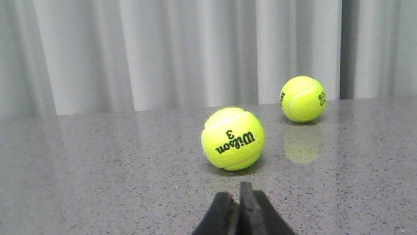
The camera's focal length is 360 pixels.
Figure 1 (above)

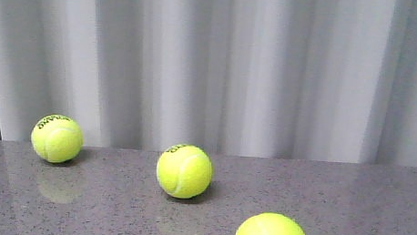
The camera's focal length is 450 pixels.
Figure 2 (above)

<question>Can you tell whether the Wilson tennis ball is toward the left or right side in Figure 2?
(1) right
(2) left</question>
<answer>(2) left</answer>
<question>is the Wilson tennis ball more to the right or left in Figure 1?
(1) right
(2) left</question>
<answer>(1) right</answer>
